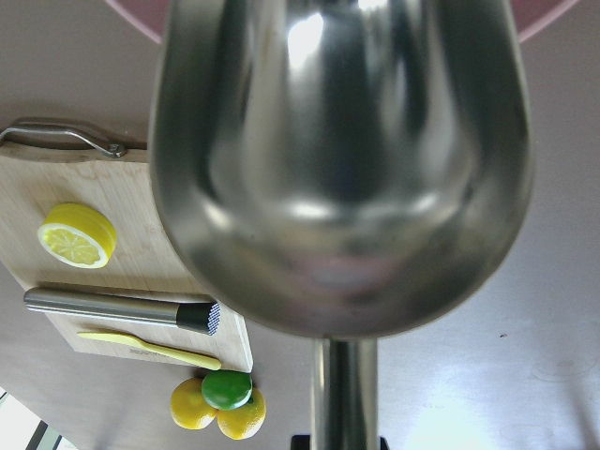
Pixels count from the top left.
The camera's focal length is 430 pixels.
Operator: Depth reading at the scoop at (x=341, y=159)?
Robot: Relative to the camera, the scoop at (x=341, y=159) sits at a depth of 9.1 cm.
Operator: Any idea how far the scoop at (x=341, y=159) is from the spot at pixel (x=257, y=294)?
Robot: Measured in 3D, the distance from the scoop at (x=341, y=159) to the spot at pixel (x=257, y=294) is 3.4 cm.
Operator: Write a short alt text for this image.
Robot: A metal scoop seen close up over a table with a wooden cutting board and citrus fruit.
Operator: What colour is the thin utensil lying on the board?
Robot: Pale yellow
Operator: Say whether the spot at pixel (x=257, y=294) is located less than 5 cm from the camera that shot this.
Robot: nope
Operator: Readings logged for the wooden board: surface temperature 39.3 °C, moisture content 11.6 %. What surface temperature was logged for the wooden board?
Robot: The logged surface temperature of the wooden board is 39.3 °C.
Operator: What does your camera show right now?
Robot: A shiny metal scoop fills the middle of the view above a grey surface, with a wooden board holding a cut lemon, a metal muddler and a yellow utensil to the left, and whole citrus fruits below the board.
